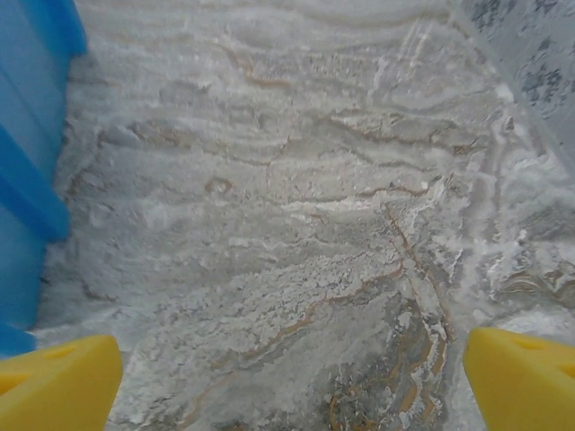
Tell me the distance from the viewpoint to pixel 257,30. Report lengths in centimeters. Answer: 26.9 centimeters
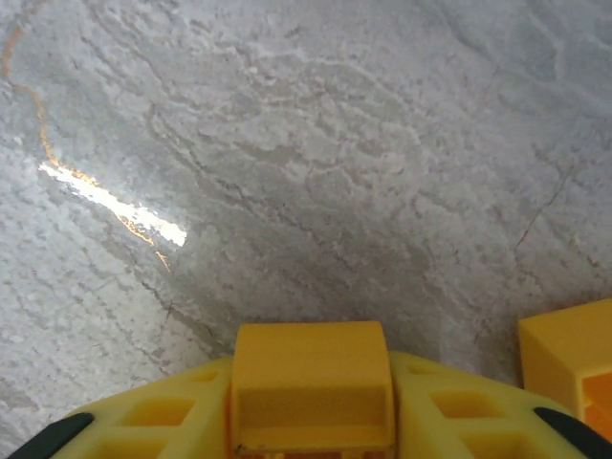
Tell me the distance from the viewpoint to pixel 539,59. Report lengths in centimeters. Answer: 7.3 centimeters
